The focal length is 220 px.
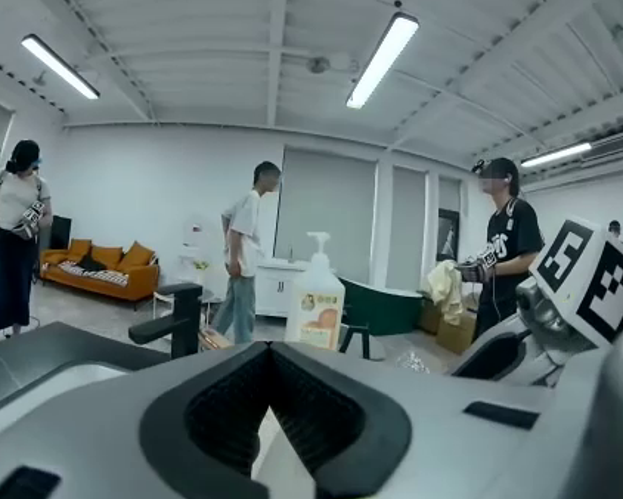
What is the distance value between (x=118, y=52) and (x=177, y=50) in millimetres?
674

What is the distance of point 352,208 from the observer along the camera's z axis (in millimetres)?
3493

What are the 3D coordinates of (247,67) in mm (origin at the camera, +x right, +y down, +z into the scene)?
(-616, -1954, 1870)

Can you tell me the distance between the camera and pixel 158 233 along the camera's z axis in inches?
106.97

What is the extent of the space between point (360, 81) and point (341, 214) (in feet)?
6.52

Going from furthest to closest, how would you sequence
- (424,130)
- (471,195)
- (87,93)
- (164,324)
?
1. (471,195)
2. (424,130)
3. (87,93)
4. (164,324)

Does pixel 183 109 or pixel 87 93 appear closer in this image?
pixel 87 93

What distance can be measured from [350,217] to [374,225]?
1.376 ft

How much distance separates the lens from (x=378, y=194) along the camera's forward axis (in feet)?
11.52

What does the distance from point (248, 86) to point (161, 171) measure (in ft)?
5.80

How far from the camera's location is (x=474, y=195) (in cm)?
382.1

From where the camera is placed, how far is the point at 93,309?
5.848 ft

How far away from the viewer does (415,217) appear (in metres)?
3.70

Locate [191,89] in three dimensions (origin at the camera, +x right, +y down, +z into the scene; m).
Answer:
(-1.458, -2.043, 2.140)

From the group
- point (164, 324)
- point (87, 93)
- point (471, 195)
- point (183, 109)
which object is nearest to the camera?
point (164, 324)

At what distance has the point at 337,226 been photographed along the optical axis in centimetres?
344.3

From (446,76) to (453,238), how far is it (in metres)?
2.85

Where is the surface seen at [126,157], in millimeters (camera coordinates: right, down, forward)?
(-2809, -1414, 2521)

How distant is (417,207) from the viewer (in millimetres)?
3701

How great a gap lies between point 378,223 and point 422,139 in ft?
5.10

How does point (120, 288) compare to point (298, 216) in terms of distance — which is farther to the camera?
point (298, 216)

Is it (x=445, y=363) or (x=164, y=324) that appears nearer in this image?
(x=164, y=324)

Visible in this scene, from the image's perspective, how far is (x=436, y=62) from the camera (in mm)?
1667
